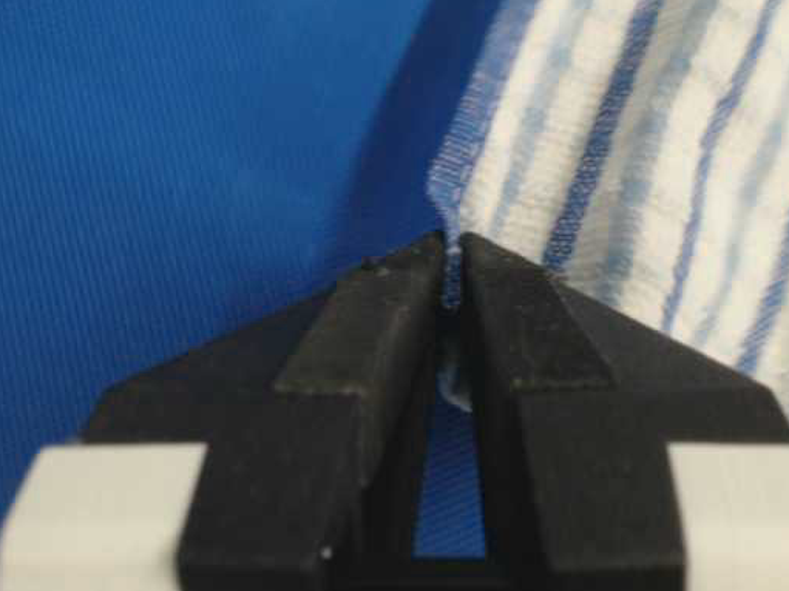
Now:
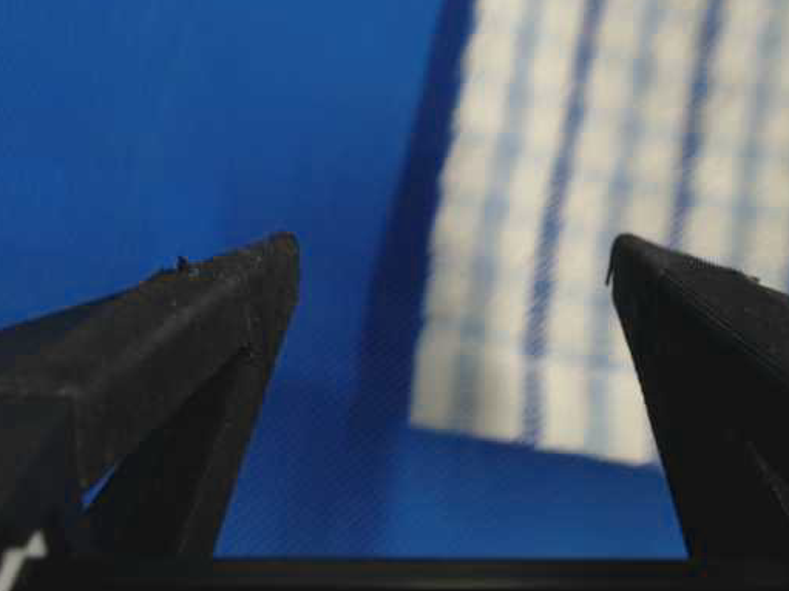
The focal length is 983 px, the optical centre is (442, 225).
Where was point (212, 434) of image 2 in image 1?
on the gripper
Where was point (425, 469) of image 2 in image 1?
out of view
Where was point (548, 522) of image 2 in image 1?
out of view
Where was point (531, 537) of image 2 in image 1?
out of view
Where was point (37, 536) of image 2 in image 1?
on the gripper
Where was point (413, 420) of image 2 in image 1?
out of view
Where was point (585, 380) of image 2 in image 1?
out of view
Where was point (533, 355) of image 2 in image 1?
out of view
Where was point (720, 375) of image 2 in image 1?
on the gripper
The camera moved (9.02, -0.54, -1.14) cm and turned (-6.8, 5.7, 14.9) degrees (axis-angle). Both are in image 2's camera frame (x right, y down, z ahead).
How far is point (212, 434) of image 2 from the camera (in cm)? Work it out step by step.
In image 1: it moves with the camera, so can't triangulate
Estimated depth: about 13.4 cm
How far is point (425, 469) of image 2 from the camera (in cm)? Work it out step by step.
In image 1: out of view, so can't triangulate
Estimated depth: about 19.6 cm
